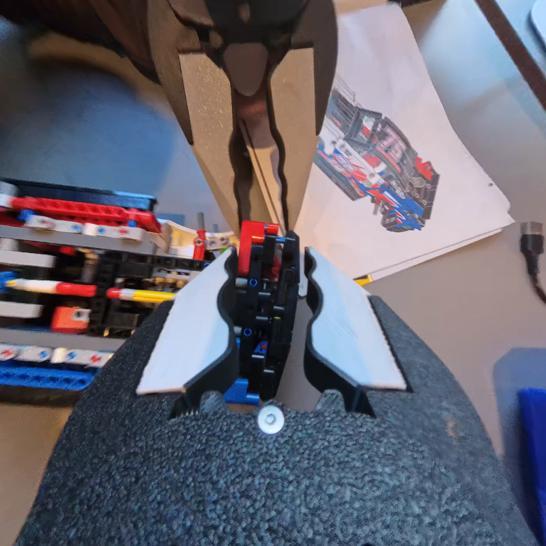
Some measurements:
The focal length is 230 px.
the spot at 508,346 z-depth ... 7.4 inches
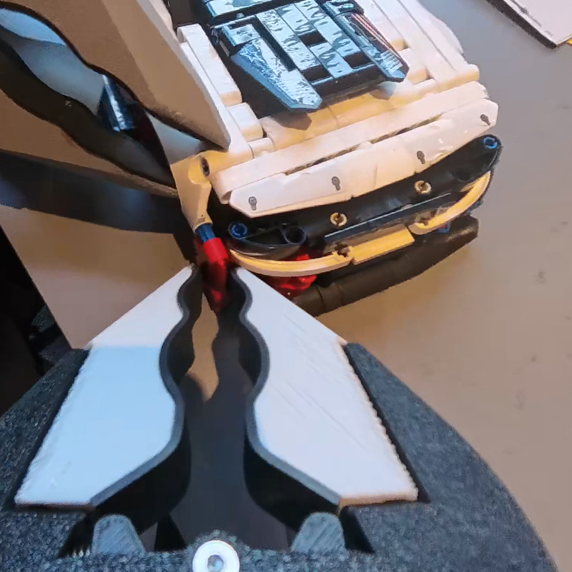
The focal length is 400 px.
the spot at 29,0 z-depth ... 3.7 inches
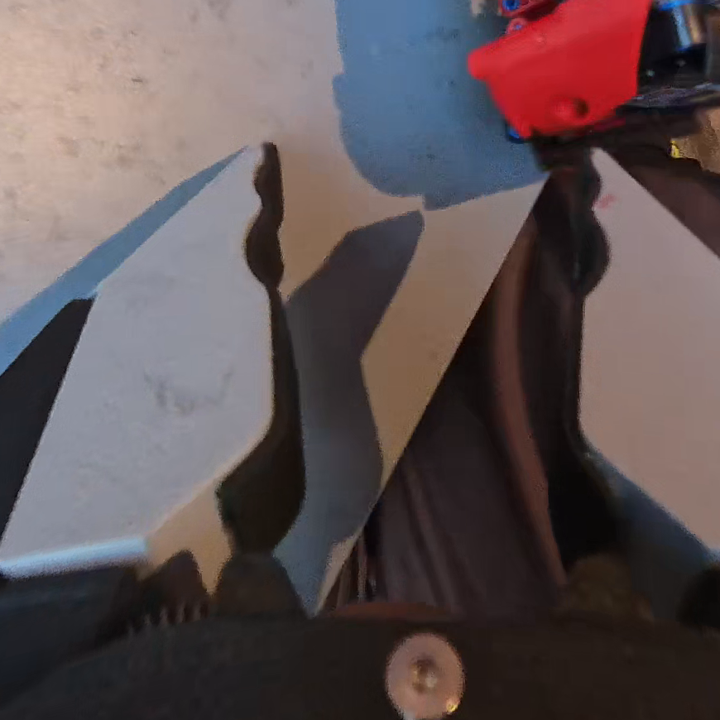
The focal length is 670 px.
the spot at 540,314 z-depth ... 8.2 inches
